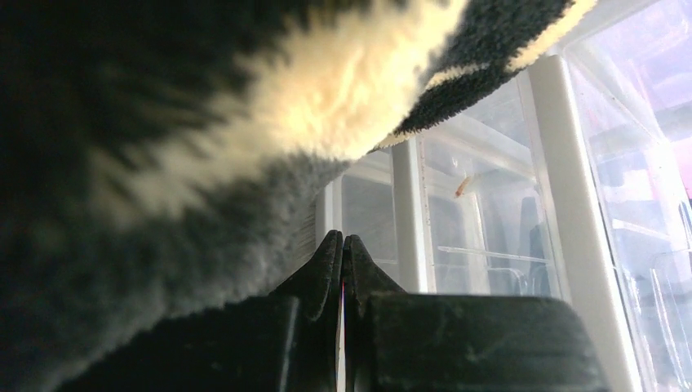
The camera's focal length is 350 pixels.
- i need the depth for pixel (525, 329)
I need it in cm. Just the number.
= 3
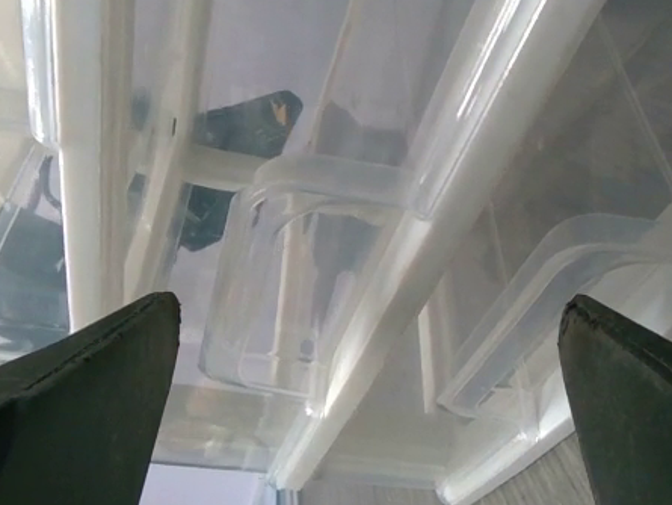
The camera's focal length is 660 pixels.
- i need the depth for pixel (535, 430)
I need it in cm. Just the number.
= 20
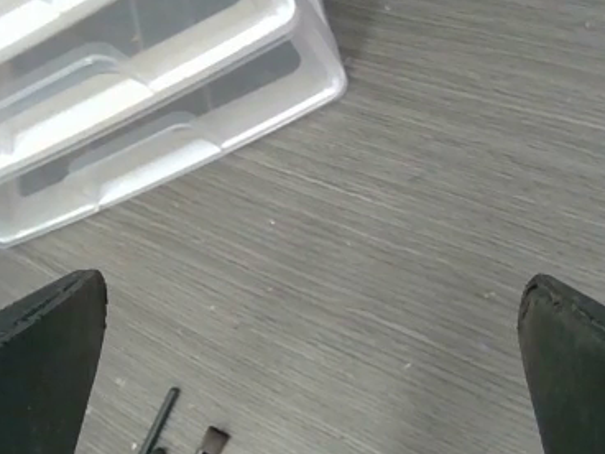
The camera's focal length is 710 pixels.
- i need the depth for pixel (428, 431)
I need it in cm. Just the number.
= 31
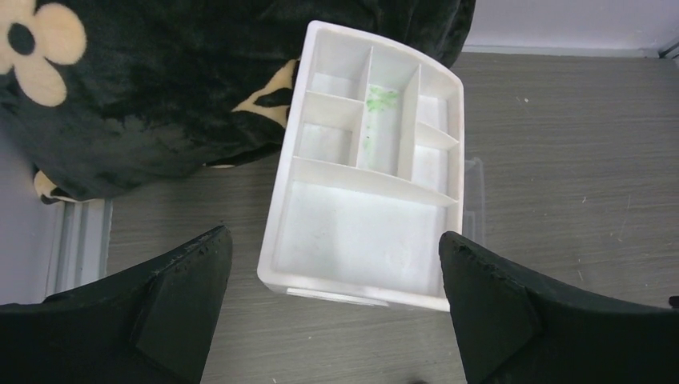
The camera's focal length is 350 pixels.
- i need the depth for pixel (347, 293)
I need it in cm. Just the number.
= 25
